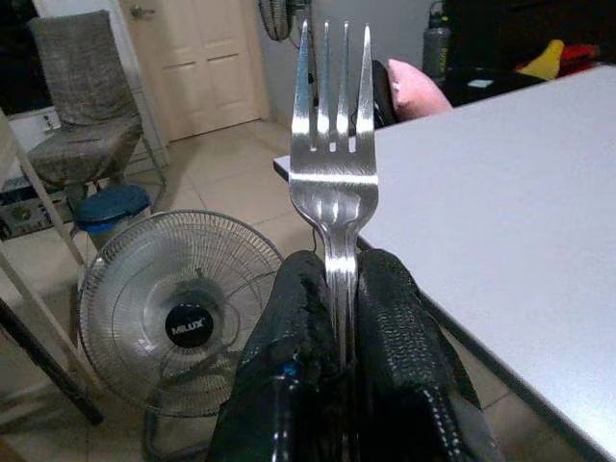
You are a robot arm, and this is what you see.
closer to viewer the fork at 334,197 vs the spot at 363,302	The spot at 363,302
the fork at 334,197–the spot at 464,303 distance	0.203 m
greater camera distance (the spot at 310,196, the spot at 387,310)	The spot at 310,196
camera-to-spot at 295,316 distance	0.066 m
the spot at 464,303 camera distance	0.273 m
